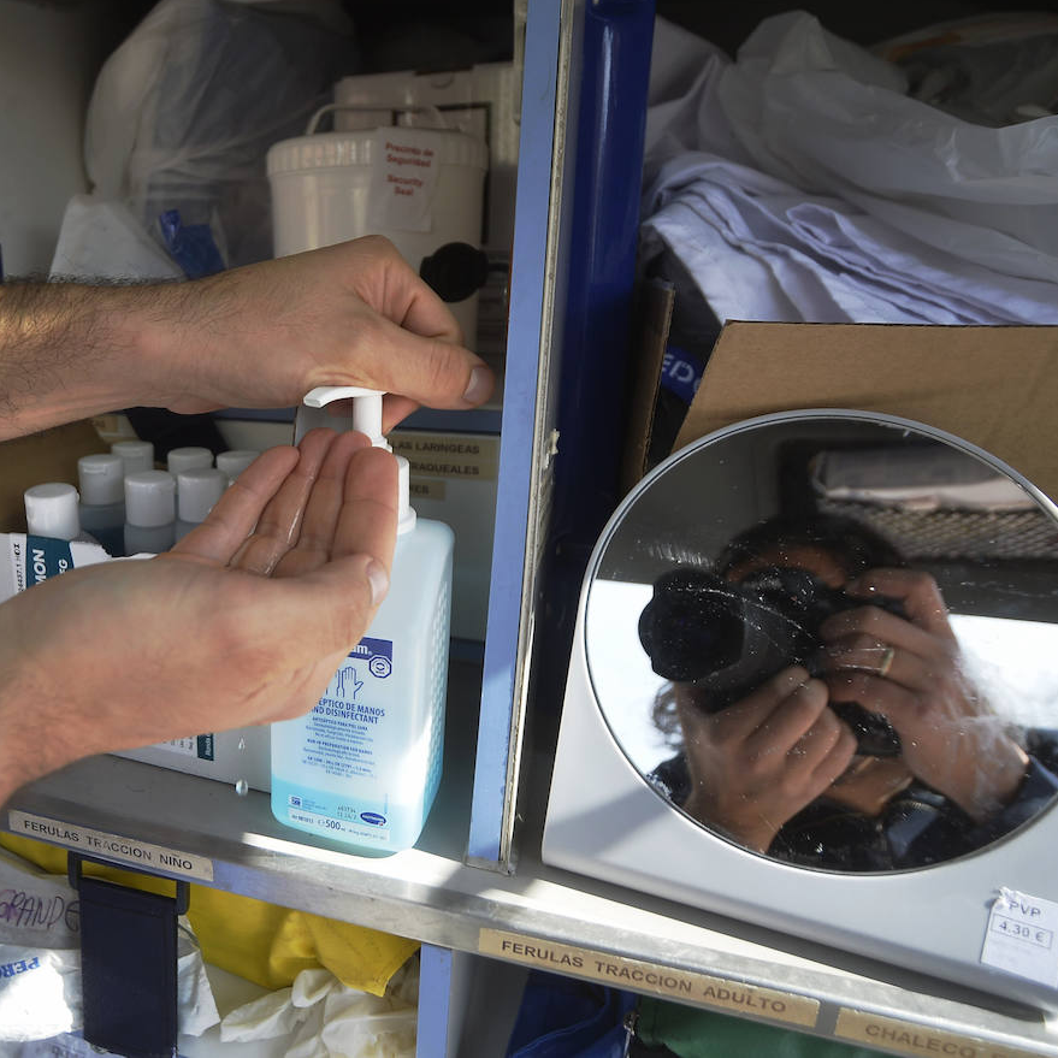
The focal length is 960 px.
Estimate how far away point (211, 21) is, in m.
0.654
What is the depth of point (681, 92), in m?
0.574
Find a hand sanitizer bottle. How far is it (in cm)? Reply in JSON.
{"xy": [374, 690], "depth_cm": 44.1}
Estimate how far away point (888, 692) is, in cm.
39.6
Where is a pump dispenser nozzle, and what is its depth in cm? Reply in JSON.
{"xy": [365, 427], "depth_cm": 45.6}
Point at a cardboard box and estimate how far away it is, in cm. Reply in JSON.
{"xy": [998, 407], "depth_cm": 40.0}
